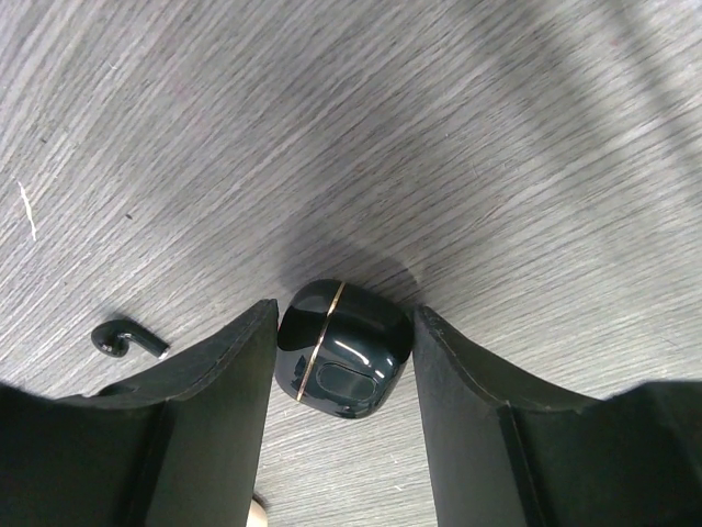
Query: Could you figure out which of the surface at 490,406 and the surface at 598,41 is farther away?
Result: surface at 598,41
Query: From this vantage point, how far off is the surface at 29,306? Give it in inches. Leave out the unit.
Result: 7.9
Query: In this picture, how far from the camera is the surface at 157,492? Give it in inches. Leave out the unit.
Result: 2.4
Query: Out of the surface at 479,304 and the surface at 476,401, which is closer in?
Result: surface at 476,401
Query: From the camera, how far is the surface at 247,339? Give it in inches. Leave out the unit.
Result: 4.1
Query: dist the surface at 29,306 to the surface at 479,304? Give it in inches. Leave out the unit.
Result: 8.0
